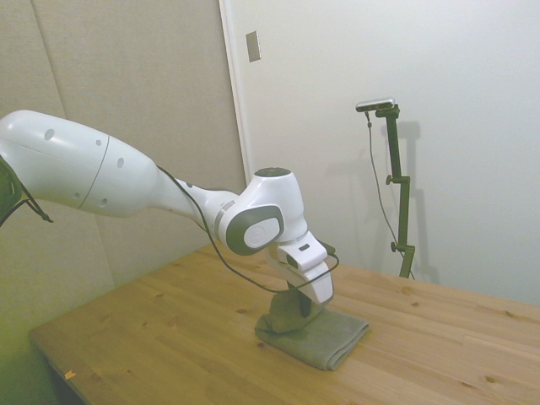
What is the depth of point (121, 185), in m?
0.431
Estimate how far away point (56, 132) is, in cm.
39.2
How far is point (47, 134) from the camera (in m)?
0.385
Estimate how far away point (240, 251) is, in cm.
56.7
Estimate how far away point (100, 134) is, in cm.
43.3
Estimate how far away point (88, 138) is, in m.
0.412
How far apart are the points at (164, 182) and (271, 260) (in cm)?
31.0
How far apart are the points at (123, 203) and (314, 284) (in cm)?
35.1
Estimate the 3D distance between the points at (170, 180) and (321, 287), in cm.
33.3
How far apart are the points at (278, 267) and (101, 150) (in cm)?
44.3
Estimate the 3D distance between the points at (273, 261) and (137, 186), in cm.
38.5
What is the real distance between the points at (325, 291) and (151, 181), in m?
0.363
